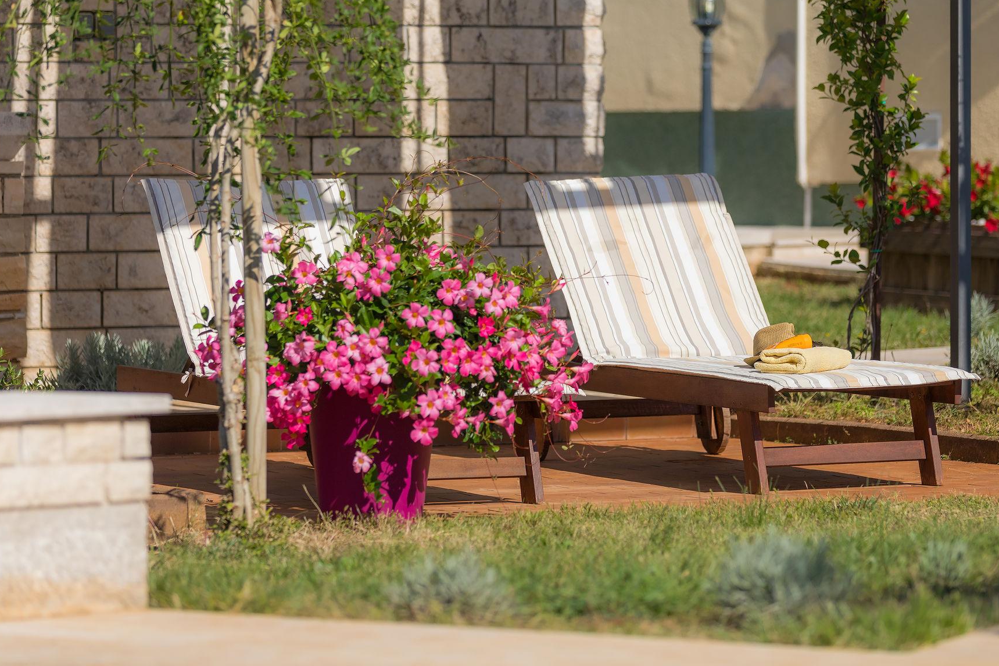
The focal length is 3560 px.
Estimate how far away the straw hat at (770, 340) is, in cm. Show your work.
Edge pixels: (752, 347), (793, 325)
Actual span: about 16.5 cm
Span in the image = sqrt((793 - 752)^2 + (347 - 325)^2) = 47 px
Distance from the camera = focal length * actual span / span in the image = 3560 * 16.5 / 47 = 1249.8 cm
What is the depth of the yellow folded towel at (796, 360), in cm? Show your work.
Edge pixels: (754, 363), (851, 359)
Actual span: about 32.8 cm
Span in the image = sqrt((851 - 754)^2 + (363 - 359)^2) = 97 px
Distance from the camera = focal length * actual span / span in the image = 3560 * 32.8 / 97 = 1203.8 cm
